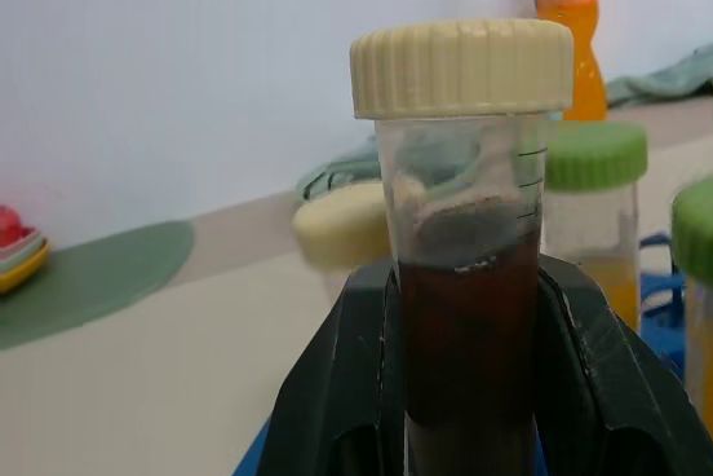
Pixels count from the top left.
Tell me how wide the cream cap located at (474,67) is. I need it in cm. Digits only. 1.1
